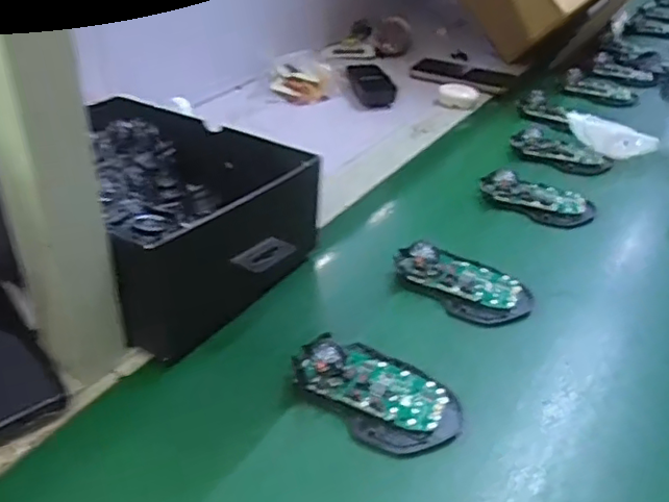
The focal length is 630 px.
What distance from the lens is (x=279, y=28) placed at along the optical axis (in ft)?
4.12

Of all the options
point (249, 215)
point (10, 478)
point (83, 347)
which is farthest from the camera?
point (249, 215)

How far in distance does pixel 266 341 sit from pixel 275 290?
0.06 m

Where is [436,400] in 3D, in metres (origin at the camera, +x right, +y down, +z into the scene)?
(0.069, 0.101, 0.424)

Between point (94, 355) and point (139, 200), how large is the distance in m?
0.19

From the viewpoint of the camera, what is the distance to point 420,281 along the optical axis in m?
0.53

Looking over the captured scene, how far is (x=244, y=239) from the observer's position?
51.2 cm

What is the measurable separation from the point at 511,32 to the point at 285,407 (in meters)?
0.88

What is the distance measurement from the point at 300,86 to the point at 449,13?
55.2 centimetres

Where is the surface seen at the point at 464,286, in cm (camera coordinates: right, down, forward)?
(10.8, 3.0, 52.5)

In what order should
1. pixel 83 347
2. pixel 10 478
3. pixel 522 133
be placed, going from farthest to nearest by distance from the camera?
1. pixel 522 133
2. pixel 83 347
3. pixel 10 478

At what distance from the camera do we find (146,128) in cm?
60.9

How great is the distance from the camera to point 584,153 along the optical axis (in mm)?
786

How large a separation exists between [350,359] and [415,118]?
494 mm

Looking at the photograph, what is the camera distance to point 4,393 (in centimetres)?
51.7

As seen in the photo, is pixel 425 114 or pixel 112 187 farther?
pixel 425 114

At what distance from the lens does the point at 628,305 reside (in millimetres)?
531

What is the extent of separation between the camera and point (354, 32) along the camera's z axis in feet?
3.89

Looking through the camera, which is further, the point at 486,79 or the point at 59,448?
the point at 486,79

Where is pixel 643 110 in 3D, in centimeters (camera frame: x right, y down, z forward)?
(49.1, -22.3, 99.8)

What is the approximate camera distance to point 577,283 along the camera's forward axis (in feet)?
1.83

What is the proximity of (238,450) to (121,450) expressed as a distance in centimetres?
7.0

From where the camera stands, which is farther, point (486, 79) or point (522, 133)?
point (486, 79)
